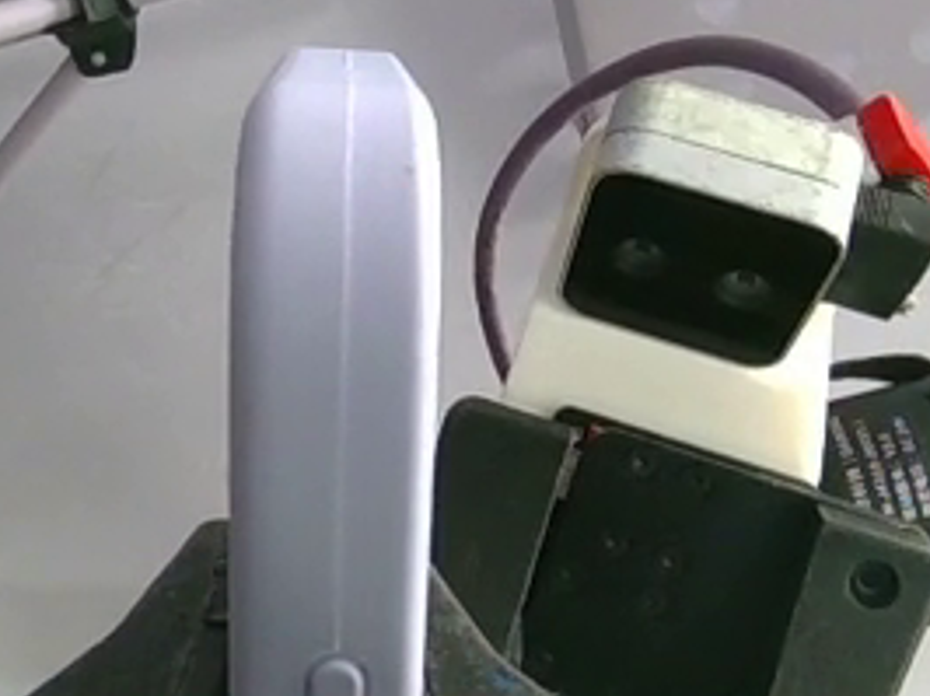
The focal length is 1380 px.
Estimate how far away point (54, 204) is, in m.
0.738
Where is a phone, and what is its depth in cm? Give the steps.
Position in the image: (333, 260)
Edges: (231, 635), (423, 638)
Span in pixels = sqrt((423 - 231)**2 + (638 - 635)**2) = 192 px
True span ~ 1.1 cm
Depth = focal length * true span / span in pixels = 1380 * 1.1 / 192 = 7.9 cm
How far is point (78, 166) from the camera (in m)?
0.729
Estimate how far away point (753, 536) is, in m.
0.231
